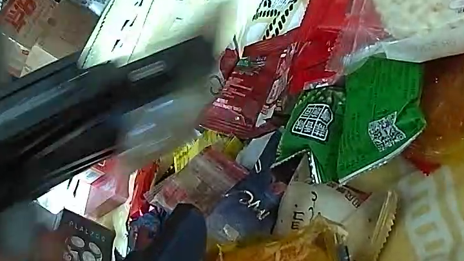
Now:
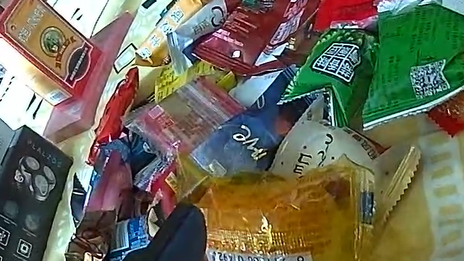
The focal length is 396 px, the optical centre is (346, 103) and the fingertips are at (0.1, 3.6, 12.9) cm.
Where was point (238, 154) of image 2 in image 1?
[246, 217]
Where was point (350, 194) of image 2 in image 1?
[329, 249]
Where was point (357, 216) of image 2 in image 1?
out of view
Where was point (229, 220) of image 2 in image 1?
out of view
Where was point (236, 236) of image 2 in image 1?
out of view
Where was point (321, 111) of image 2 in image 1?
[306, 170]
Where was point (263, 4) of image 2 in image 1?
[256, 64]
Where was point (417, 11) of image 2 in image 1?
[373, 62]
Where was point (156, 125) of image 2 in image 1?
[174, 198]
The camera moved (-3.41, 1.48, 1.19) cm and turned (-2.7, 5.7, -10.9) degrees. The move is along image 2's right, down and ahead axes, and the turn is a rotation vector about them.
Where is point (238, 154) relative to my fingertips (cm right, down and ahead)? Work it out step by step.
Same point in image 1: (246, 217)
Lens distortion: too large to triangulate
Estimated depth ≈ 20.0 cm
Right of the camera ≈ -5.6 cm
Down from the camera ≈ 2.7 cm
Offset = (right, down, depth) - fingertips = (-5.6, 2.7, 20.0) - (0.1, 3.6, 12.9) = (-5.7, -0.9, 7.1) cm
Would closing now pinch that exact spot? no
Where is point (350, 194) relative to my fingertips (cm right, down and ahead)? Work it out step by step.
Same point in image 1: (329, 249)
Lens distortion: small
With the camera's turn undone = (329, 249) rotated by (2.7, -5.7, 10.9) degrees = (264, 220)
Shift in x = 264 - 350 = -86 px
Pixels from centre = 264 - 346 = -82 px
Depth = (focal length · move right - pixels from centre · move ahead) / shift = (396 · (-3.41) - (-82) · 1.19) / (-86) = (-1350.36 - (-97.58)) / (-86) = -1252.78 / (-86) = 14.6 cm
Right of the camera = (x - centre x) · depth / focal length = (350 - 346) · 14.6 / 396 = 0.1 cm
Down from the camera = (y - centre y) · depth / focal length = (194 - 103) · 14.6 / 396 = 3.4 cm
Offset = (right, down, depth) - fingertips = (0.1, 3.4, 14.6) - (0.1, 3.6, 12.9) = (0.0, -0.2, 1.7) cm
Would closing now pinch that exact spot? no
